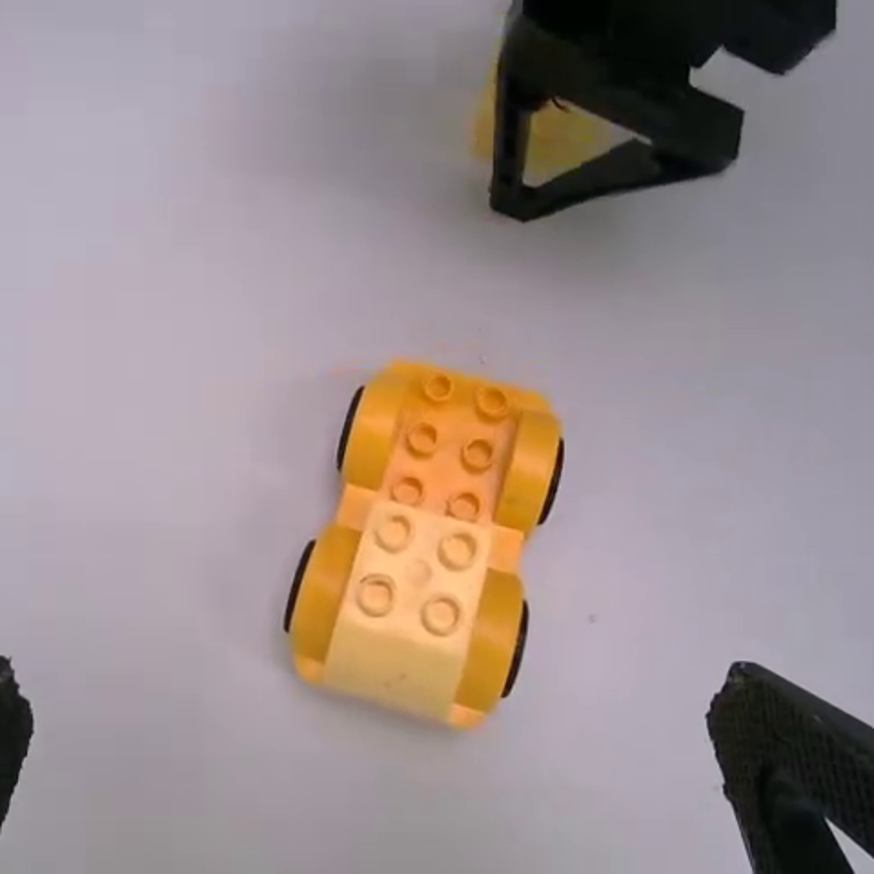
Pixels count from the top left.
lateral move to align with the paler yellow block located at x=406, y=618 (meters; count left as positive):
-0.01
forward gap from fingertips along the approach axis to the paler yellow block located at x=406, y=618 (meters):
0.06
